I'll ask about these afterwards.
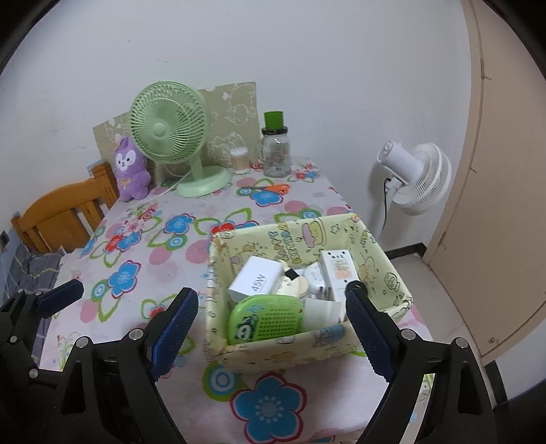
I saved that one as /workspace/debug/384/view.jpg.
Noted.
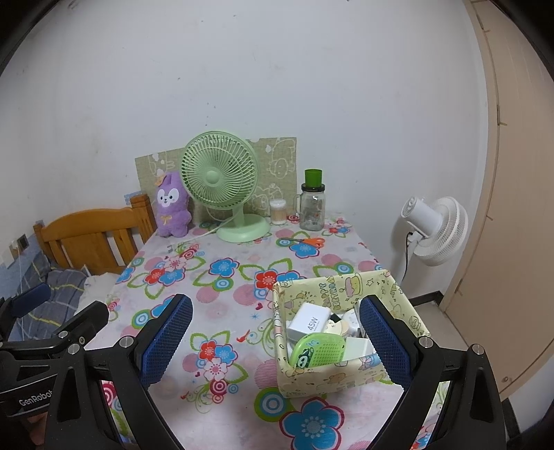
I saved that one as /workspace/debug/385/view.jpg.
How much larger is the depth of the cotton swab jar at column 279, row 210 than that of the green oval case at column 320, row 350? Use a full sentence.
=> The cotton swab jar at column 279, row 210 is more remote from the camera than the green oval case at column 320, row 350 by 45.8 centimetres.
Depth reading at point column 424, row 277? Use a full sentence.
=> The camera sees point column 424, row 277 at a depth of 106.5 centimetres.
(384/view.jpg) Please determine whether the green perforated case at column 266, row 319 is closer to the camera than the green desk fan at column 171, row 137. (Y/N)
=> Y.
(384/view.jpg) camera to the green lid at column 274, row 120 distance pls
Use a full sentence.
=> The depth of the green lid at column 274, row 120 is 49.4 centimetres.
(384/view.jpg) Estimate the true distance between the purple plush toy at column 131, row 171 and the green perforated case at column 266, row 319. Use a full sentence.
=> As the crow flies, the purple plush toy at column 131, row 171 to the green perforated case at column 266, row 319 is 61.3 centimetres.
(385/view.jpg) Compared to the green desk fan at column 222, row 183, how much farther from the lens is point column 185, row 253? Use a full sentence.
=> Along the depth axis, point column 185, row 253 lies beyond the green desk fan at column 222, row 183 by 8.5 centimetres.
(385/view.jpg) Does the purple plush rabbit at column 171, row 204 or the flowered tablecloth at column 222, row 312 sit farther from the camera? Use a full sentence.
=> Ranking the purple plush rabbit at column 171, row 204 and the flowered tablecloth at column 222, row 312 by depth, the farther comes out as the purple plush rabbit.
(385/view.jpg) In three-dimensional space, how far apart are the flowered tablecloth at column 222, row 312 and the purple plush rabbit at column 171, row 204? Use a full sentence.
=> From the flowered tablecloth at column 222, row 312 to the purple plush rabbit at column 171, row 204 it is 42.8 centimetres.
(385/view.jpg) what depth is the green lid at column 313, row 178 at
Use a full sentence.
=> The z-distance from the camera to the green lid at column 313, row 178 is 59.9 centimetres.
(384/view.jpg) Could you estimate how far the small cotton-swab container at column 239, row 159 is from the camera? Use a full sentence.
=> Measured from the camera, the small cotton-swab container at column 239, row 159 is 60.6 centimetres away.
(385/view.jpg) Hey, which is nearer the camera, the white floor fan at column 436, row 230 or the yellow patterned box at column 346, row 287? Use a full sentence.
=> Weighing the white floor fan at column 436, row 230 against the yellow patterned box at column 346, row 287 for camera distance, the nearer is the yellow patterned box.
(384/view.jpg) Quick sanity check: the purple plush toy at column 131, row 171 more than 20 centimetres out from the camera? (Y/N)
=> Y.
